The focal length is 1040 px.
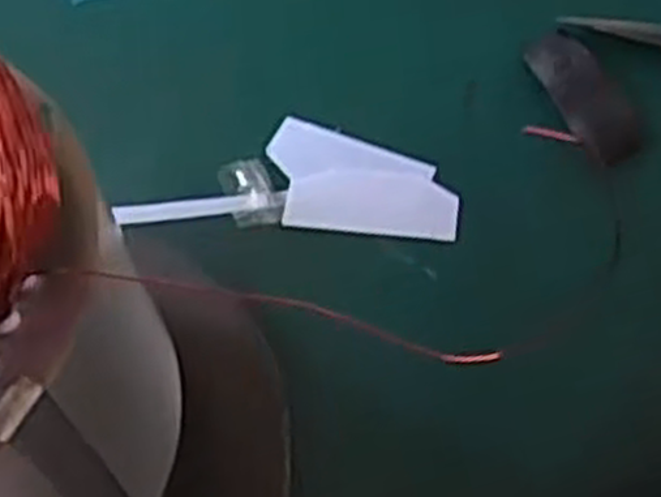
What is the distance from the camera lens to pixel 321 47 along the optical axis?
1.619ft

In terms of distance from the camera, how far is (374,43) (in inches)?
19.37

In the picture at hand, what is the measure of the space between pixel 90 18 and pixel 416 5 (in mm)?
151

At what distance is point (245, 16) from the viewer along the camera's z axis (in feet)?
1.65

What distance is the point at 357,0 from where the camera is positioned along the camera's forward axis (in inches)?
19.85

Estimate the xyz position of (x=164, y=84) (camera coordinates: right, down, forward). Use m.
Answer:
(-0.074, -0.075, 0.487)

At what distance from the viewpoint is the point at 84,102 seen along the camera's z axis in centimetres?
47.9

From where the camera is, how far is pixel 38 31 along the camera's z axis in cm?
49.3

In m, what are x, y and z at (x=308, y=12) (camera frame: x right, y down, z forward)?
(-0.010, -0.114, 0.503)

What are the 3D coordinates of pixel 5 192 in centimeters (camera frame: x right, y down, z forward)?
(-6.9, -1.3, 23.9)

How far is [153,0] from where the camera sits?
1.669 ft

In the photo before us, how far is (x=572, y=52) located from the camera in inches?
17.81

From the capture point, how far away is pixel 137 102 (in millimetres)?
481

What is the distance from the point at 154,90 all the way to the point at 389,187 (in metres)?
0.12
